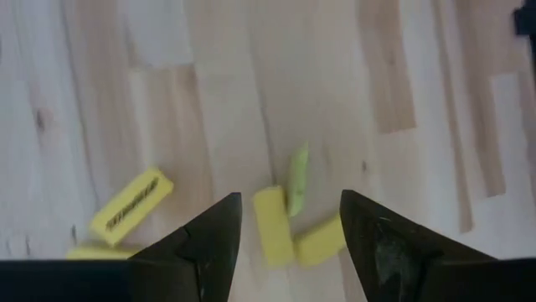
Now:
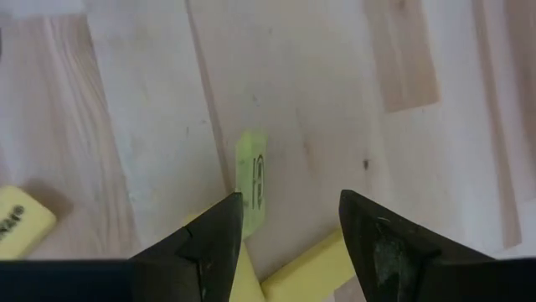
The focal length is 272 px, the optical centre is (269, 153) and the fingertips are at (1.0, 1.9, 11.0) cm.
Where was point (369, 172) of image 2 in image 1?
[367, 173]
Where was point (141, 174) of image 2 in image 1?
[221, 166]
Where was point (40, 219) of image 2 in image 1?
[166, 187]
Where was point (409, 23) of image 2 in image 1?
[397, 74]
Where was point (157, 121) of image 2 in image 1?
[232, 135]
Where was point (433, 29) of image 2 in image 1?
[414, 78]
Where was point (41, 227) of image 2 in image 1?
[165, 193]
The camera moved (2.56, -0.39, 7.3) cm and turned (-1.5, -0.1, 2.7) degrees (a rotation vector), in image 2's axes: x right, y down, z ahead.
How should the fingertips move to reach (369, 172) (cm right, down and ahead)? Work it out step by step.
In image 1: (367, 173)
Lens distortion: small
With the camera's turn undone = (367, 173) rotated by (1.5, 0.1, -2.7) degrees = (368, 161)
Parallax in y = 161 - 172 = -11 px
Pixels from centre = 161 - 153 = 8 px
Depth = (focal length · move down - pixels from centre · move ahead) / parallax = (272 · (-0.39) - 8 · 7.3) / (-11) = (-106.08 - 58.4) / (-11) = -164.48 / (-11) = 15.0 cm
Right of the camera = (x - centre x) · depth / focal length = (369 - 269) · 15.0 / 272 = 5.5 cm
Down from the camera = (y - centre y) · depth / focal length = (172 - 153) · 15.0 / 272 = 1.0 cm
Offset = (right, down, depth) - fingertips = (5.5, 1.0, 15.0) - (1.0, 1.9, 11.0) = (4.5, -0.9, 4.0) cm
Would closing now pinch that exact spot? no
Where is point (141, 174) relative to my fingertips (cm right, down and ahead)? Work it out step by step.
In image 1: (221, 166)
Lens distortion: small
With the camera's turn undone = (221, 166) rotated by (1.5, 0.1, -2.7) degrees = (222, 161)
Parallax in x = 222 - 141 = 81 px
Pixels from centre = 222 - 269 = -47 px
Depth = (focal length · move right - pixels from centre · move ahead) / parallax = (272 · 2.56 - (-47) · 7.3) / 81 = (696.32 - (-343.1)) / 81 = 1039.42 / 81 = 12.8 cm
Right of the camera = (x - centre x) · depth / focal length = (141 - 269) · 12.8 / 272 = -6.0 cm
Down from the camera = (y - centre y) · depth / focal length = (174 - 153) · 12.8 / 272 = 1.0 cm
Offset = (right, down, depth) - fingertips = (-6.0, 1.0, 12.8) - (1.0, 1.9, 11.0) = (-7.0, -0.9, 1.8) cm
Would closing now pinch that exact spot? no
